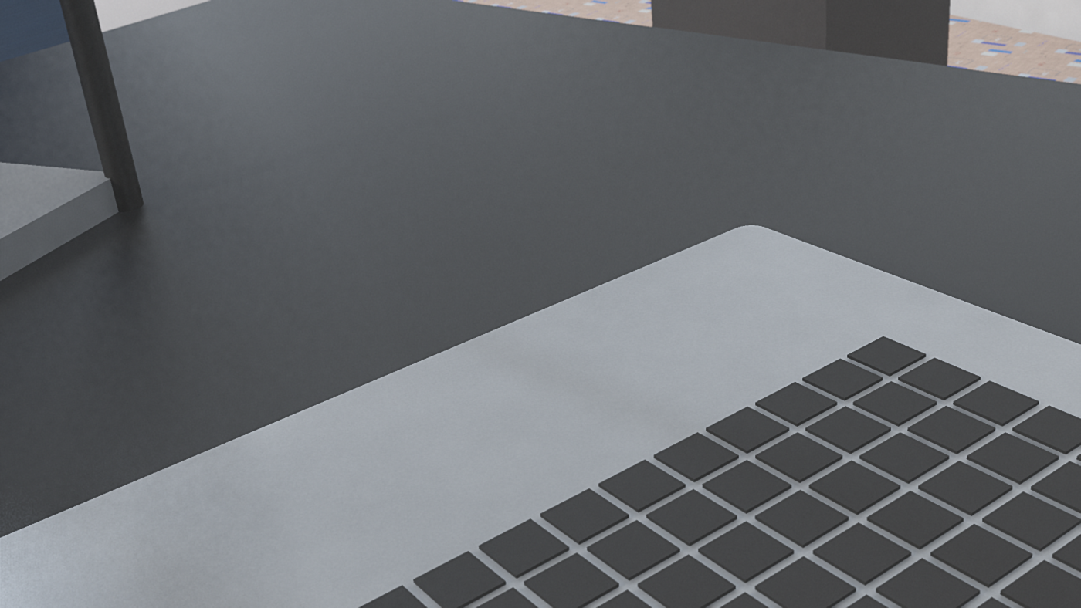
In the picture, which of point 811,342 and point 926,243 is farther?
point 926,243

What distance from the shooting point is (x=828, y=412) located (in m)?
0.366

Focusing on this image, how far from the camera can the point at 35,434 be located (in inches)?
16.53

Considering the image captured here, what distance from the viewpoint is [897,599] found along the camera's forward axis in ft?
0.962

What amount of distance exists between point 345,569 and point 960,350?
0.627ft

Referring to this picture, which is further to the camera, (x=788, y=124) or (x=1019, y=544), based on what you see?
(x=788, y=124)

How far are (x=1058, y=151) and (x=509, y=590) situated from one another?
35.5cm

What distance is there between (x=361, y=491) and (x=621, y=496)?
0.229ft

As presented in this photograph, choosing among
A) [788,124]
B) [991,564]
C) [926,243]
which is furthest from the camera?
[788,124]

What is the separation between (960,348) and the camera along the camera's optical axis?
391mm

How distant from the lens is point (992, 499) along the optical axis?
32.3 cm

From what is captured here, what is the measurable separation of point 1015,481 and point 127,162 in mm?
407

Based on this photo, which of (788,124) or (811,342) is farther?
(788,124)

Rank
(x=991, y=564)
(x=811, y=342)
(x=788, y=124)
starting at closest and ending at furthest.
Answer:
(x=991, y=564), (x=811, y=342), (x=788, y=124)

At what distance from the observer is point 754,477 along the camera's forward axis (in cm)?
34.0

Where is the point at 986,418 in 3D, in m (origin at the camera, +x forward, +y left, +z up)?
(0.356, -0.120, -0.031)

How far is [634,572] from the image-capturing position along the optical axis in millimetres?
310

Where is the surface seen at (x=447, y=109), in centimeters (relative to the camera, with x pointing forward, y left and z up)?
(67.9, 4.8, 10.0)

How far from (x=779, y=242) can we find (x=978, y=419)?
12.9 cm

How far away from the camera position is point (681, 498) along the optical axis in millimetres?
335

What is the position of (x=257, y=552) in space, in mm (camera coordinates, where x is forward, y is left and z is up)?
(333, 71, -63)

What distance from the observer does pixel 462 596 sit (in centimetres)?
30.8

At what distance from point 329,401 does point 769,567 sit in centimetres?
15.0
